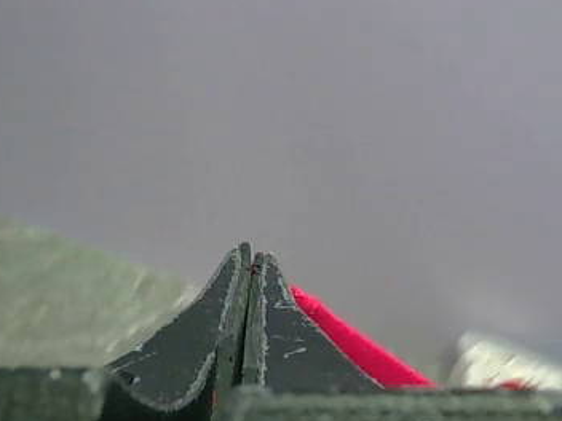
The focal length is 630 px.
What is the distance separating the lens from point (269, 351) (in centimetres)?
8.8

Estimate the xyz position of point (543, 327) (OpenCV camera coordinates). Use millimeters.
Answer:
(434, 194, 1035)

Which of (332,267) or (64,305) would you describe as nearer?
(64,305)

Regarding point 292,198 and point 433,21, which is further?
point 292,198

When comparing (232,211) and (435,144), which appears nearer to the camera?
(435,144)

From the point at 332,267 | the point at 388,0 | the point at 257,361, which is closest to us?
the point at 257,361

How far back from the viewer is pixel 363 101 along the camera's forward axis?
0.760 metres

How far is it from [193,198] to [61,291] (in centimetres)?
20.9

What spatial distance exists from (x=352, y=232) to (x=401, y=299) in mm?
165

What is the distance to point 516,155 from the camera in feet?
2.676

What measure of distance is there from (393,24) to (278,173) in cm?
24.2

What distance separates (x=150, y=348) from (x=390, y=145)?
0.738 m

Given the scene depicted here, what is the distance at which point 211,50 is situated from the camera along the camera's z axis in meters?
0.714

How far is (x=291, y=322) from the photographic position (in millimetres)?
99

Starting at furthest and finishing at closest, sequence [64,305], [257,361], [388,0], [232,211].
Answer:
[232,211] > [64,305] > [388,0] > [257,361]

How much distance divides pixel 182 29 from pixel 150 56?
5.2 centimetres

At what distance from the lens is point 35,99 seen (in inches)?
29.43

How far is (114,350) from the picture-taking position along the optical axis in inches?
31.08

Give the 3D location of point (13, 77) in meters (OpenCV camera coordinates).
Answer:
(-0.315, -0.157, 0.728)

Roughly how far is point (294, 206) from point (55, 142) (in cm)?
32.4

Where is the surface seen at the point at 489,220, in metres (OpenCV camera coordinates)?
(0.295, 0.014, 0.886)

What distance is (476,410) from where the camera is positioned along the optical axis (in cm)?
3.3

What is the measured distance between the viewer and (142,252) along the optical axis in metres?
0.907
